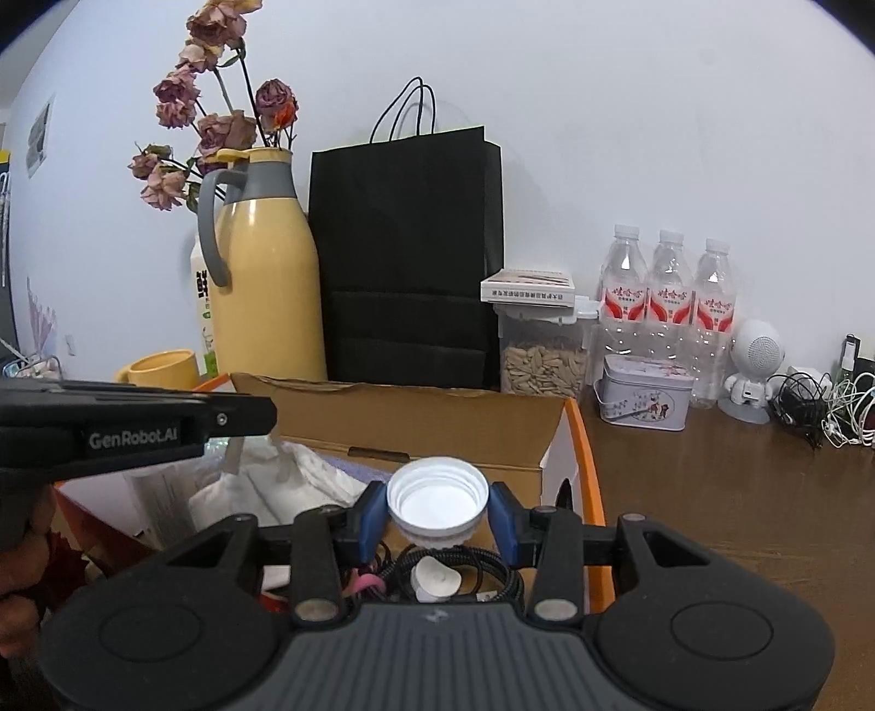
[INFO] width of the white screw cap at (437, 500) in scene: 3.0 cm
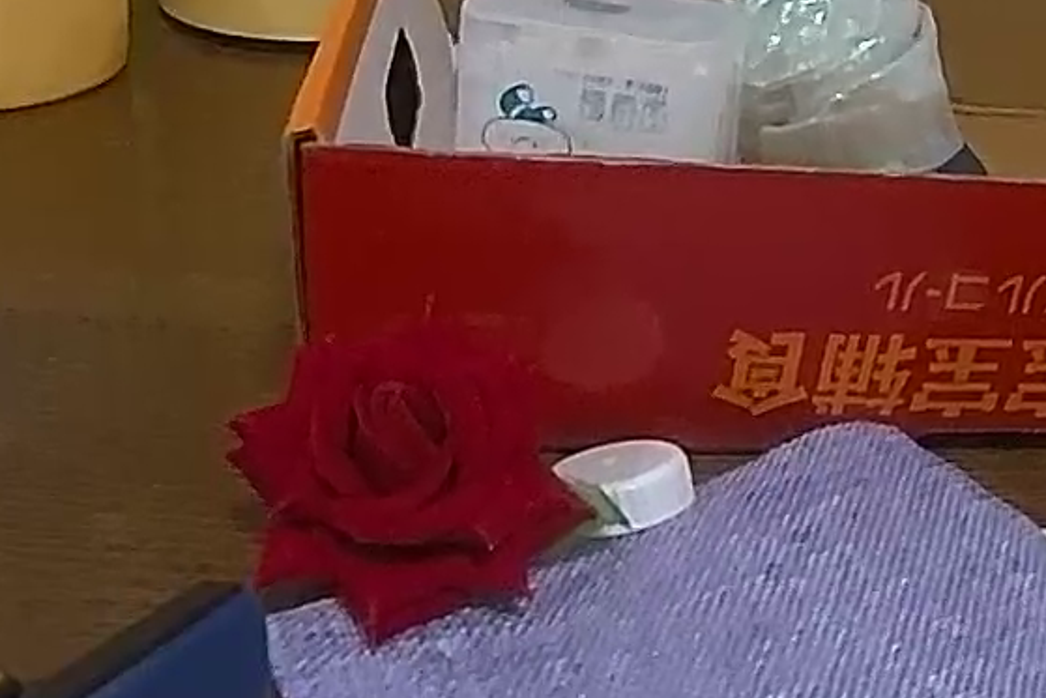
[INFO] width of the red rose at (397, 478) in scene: 4.9 cm
